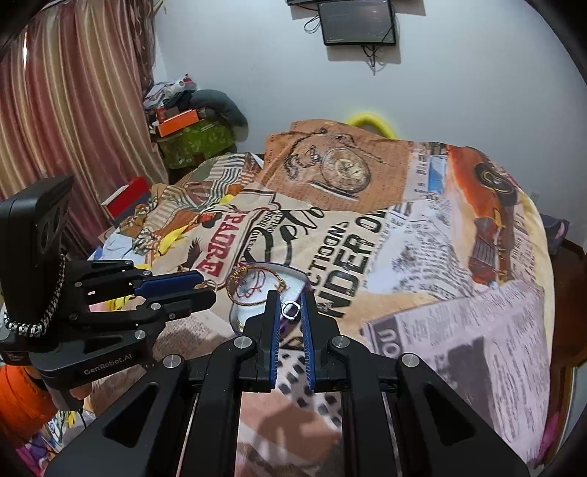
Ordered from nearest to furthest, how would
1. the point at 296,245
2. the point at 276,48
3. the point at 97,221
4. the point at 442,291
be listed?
1. the point at 442,291
2. the point at 296,245
3. the point at 276,48
4. the point at 97,221

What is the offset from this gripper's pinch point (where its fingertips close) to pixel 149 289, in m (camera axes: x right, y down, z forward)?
(-0.108, 0.000, 0.022)

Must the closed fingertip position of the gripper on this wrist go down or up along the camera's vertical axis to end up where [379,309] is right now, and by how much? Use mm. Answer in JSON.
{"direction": "down", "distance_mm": 33}

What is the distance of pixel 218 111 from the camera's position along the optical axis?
4.468ft

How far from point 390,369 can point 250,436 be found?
137 millimetres

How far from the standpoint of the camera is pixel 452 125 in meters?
0.877

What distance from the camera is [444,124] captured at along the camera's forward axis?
2.969 feet

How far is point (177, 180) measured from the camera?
1.677 meters

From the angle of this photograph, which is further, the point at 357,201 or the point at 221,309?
the point at 357,201

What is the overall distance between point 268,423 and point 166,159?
6.099ft

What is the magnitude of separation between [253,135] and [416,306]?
1706mm

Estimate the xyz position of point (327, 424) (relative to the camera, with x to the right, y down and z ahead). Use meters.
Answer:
(0.032, 0.141, 0.132)

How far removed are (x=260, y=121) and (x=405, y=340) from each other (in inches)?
65.44

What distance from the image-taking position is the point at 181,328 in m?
0.245

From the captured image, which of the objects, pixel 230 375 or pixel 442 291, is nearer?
pixel 230 375

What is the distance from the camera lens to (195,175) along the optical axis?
3.497 feet

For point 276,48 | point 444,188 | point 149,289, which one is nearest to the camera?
point 149,289

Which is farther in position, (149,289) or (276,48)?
(276,48)

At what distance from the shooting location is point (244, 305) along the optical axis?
243mm

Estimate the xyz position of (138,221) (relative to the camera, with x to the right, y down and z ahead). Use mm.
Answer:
(-605, -88, 783)

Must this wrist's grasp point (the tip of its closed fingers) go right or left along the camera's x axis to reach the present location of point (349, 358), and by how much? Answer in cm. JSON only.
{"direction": "right", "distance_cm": 2.1}

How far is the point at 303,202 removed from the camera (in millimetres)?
496

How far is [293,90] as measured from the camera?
121.7 centimetres

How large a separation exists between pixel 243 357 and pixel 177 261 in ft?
1.068

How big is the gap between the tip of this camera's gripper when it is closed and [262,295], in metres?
0.131

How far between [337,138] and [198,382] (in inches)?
24.33

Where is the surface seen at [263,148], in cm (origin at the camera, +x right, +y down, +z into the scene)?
(-17.1, -73.2, 164.6)
